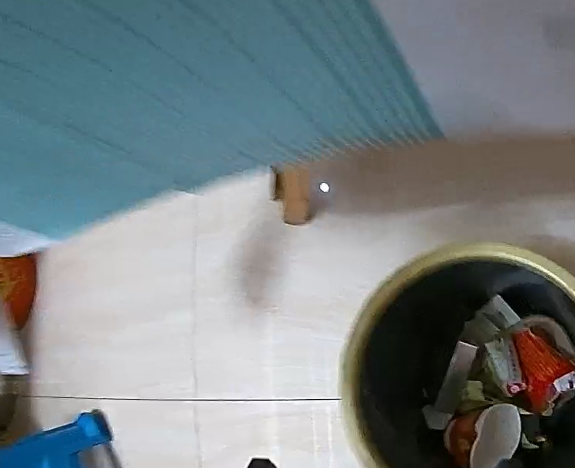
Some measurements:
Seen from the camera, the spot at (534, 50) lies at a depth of 3.6 in.
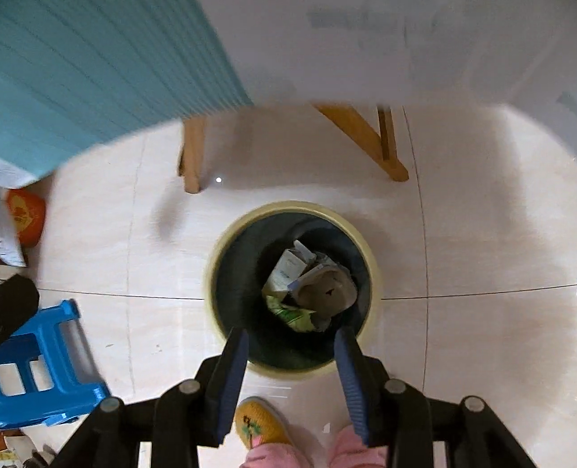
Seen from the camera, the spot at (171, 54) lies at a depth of 3.6 in.
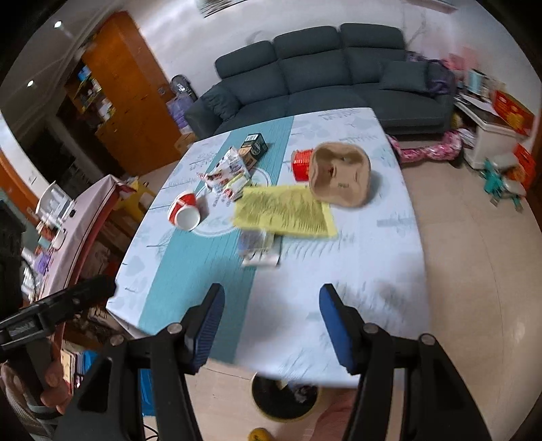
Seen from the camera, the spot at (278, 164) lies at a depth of 17.5 in.
